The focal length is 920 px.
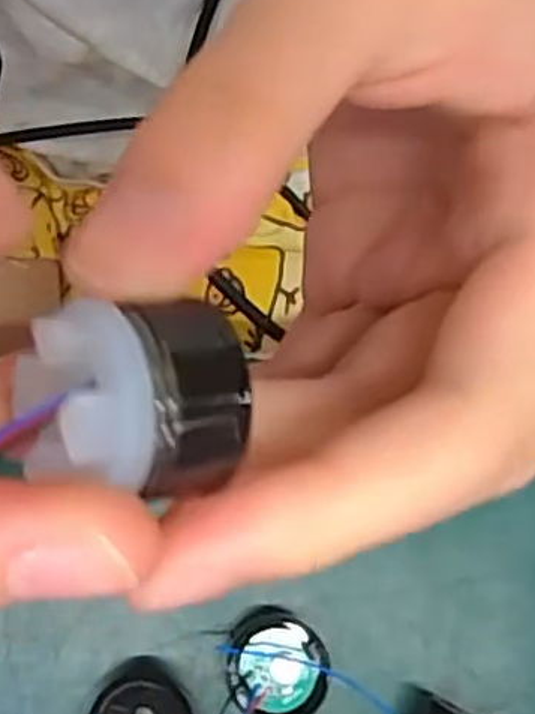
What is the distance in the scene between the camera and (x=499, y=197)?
115 millimetres

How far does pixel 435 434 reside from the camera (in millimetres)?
100

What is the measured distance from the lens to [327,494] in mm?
97

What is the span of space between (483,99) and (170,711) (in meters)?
0.135

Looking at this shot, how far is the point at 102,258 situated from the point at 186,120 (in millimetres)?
19

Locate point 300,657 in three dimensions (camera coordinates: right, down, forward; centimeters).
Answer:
(0.7, 6.2, 19.9)

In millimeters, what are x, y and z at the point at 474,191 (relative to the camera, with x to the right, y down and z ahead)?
(27, -22, 122)

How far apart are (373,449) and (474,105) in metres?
0.050

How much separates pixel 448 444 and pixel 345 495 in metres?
0.012

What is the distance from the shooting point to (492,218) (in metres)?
0.115

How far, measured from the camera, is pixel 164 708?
19.0cm

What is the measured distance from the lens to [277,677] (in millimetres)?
197

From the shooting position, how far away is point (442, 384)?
0.338 feet

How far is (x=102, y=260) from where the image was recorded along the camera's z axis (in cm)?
9.5

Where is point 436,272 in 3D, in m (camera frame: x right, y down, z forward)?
(0.024, -0.012, 0.131)

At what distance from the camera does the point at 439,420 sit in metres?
0.100

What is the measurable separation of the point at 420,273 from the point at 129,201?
5.3 centimetres
